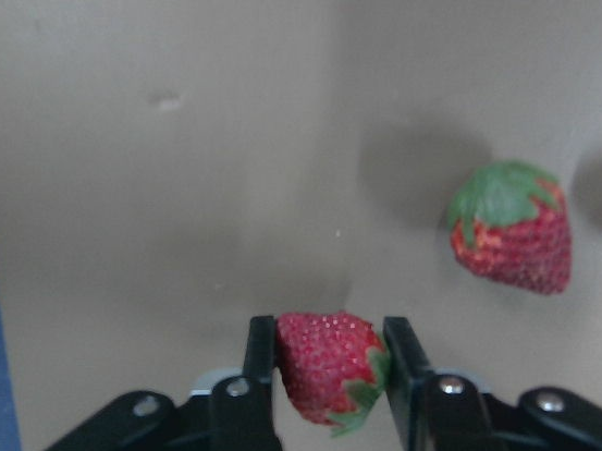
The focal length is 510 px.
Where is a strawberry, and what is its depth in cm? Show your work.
Location: (506, 216)
Opposite edges: (510, 160), (510, 283)
Apparent size = 283 - 160 = 123 px
True size ~ 3.2 cm
Distance = focal length * true size / apparent size = 510 * 3.2 / 123 = 13.3 cm
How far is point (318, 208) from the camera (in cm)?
14.3
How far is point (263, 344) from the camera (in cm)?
13.6
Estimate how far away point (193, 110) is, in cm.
12.7
